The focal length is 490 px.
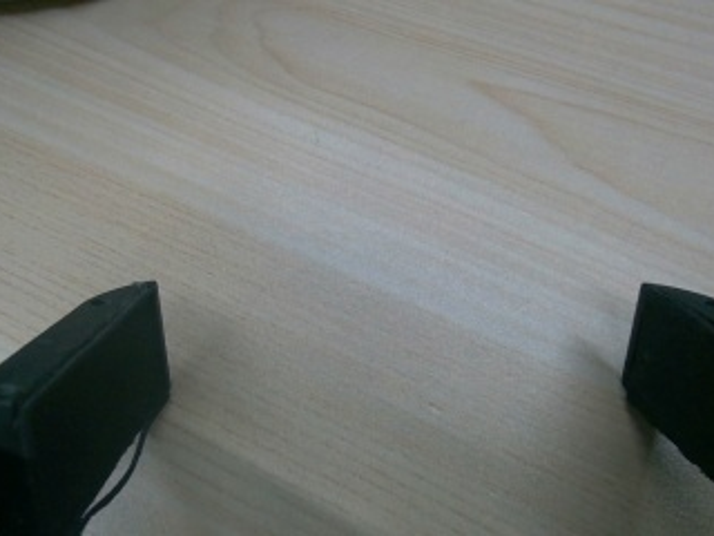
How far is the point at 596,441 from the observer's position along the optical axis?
0.312ft

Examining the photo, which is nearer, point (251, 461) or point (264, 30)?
point (251, 461)

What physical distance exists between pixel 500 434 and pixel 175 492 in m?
0.063

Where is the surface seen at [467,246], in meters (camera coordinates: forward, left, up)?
(0.114, -0.026, 0.005)

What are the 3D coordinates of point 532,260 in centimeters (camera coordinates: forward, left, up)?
(11.3, -4.1, 0.2)

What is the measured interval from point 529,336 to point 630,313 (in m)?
0.024

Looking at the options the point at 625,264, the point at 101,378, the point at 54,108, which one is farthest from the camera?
the point at 54,108

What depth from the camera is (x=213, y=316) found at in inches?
4.18

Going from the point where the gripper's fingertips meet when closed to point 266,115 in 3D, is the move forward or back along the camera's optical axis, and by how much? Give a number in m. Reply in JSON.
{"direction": "forward", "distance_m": 0.020}

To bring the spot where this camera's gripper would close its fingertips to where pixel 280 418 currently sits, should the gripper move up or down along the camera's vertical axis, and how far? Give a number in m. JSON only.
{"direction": "down", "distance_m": 0.024}

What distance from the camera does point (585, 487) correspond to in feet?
0.300

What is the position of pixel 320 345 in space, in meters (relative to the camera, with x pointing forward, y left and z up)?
(0.103, 0.008, -0.016)

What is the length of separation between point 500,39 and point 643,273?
0.269 ft

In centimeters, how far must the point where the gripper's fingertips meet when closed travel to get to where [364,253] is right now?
1.1

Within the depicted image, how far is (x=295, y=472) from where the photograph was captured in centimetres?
9.2

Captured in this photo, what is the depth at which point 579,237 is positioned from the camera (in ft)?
0.379

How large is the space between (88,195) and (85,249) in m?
0.016

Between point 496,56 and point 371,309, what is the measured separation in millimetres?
88

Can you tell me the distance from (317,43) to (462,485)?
12.5 cm

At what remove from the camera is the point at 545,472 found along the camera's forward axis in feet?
0.303

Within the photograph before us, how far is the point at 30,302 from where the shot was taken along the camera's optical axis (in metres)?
0.107

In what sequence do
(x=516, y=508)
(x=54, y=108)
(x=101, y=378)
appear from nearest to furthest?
1. (x=101, y=378)
2. (x=516, y=508)
3. (x=54, y=108)

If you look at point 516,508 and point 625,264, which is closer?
point 516,508

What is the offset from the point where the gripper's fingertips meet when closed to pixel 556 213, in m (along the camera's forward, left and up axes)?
(0.006, -0.041, 0.020)

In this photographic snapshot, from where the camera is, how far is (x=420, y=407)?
0.321 ft

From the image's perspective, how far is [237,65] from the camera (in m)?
0.141

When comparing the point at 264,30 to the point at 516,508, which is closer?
the point at 516,508
